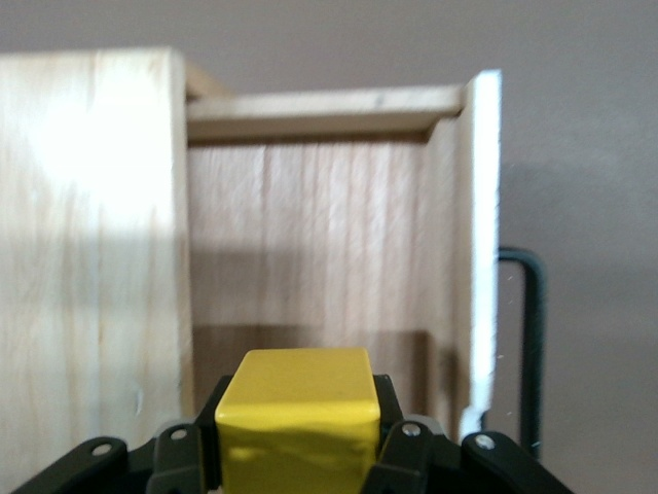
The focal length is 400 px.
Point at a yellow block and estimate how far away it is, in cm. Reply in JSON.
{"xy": [298, 411], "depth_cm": 11.4}
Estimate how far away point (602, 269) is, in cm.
32.8
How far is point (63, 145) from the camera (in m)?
0.157
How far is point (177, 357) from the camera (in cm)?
15.4
